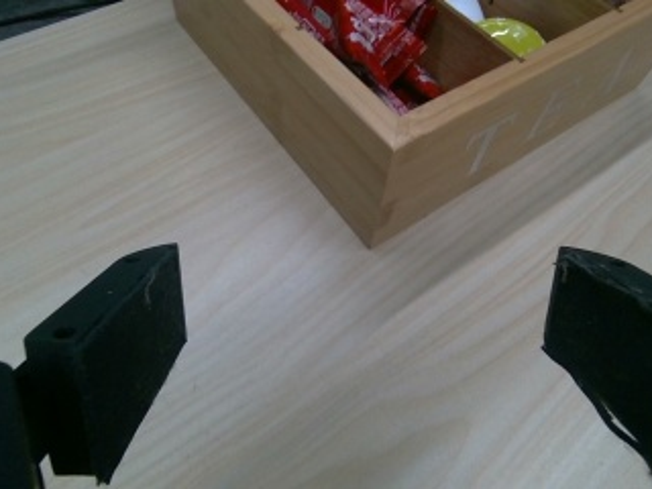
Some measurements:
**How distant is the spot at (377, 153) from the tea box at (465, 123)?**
0.041 m

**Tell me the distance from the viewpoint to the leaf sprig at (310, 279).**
The camera can't see the leaf sprig from here.

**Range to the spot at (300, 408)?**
0.190 m

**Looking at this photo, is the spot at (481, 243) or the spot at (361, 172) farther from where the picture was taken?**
the spot at (481, 243)

